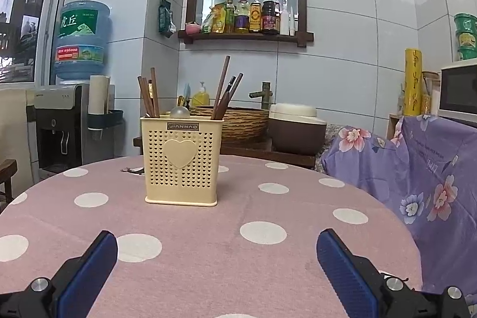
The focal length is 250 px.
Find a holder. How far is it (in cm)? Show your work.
Location: (181, 163)
Endpoints: (144, 158), (218, 163)
Size in the image = sqrt((218 - 144)^2 + (163 - 158)^2) = 74 px
Physical size ≈ 13.0 cm
Distance from the camera = focal length * physical size / size in the image = 250 * 13.0 / 74 = 43.9 cm
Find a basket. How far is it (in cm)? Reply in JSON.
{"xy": [237, 124], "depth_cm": 100.6}
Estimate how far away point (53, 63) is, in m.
1.048
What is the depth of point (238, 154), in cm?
97.2
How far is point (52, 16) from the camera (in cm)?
95.9
